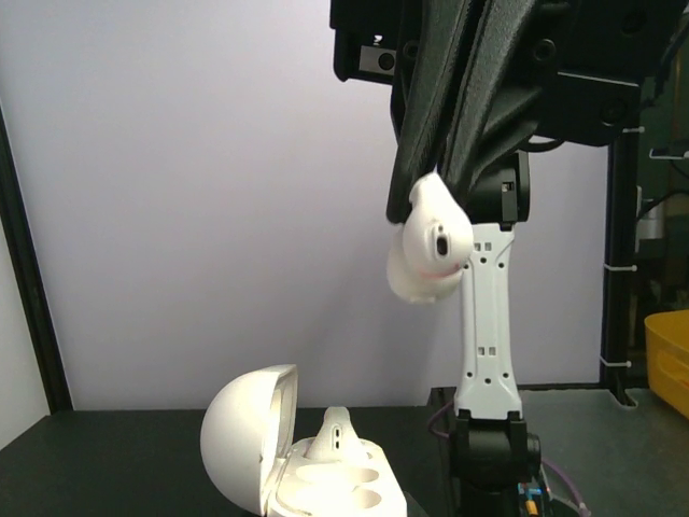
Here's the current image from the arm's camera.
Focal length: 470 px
Input: Compare the depth of the surface at x=591, y=332 and the surface at x=457, y=173; which is closer to the camera?
[A] the surface at x=457, y=173 [B] the surface at x=591, y=332
Output: [A] the surface at x=457, y=173
Input: Compare the depth of the surface at x=174, y=50 and the surface at x=522, y=179; which is closer to the camera?
[A] the surface at x=522, y=179 [B] the surface at x=174, y=50
Output: [A] the surface at x=522, y=179
Input: Compare the depth of the surface at x=385, y=235 and the surface at x=487, y=461; which is closer to the camera?
[A] the surface at x=487, y=461 [B] the surface at x=385, y=235
Output: [A] the surface at x=487, y=461
Input: Where along the depth axis is the surface at x=564, y=70, counting from the camera?
[A] 9 cm [B] 14 cm
Output: [B] 14 cm
Input: how far away is the surface at x=457, y=173 from the surface at x=564, y=70
[A] 3 cm [B] 8 cm [C] 4 cm [D] 13 cm
Output: [B] 8 cm
Input: How far off is the surface at x=591, y=332 from the surface at x=487, y=461?
[A] 27 cm [B] 44 cm
Output: [B] 44 cm
